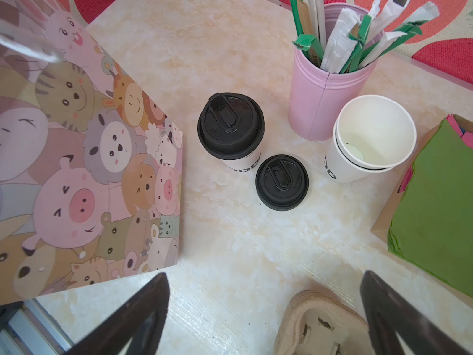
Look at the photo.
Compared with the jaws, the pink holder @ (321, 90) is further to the right in the image.
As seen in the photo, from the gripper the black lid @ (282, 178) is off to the right.
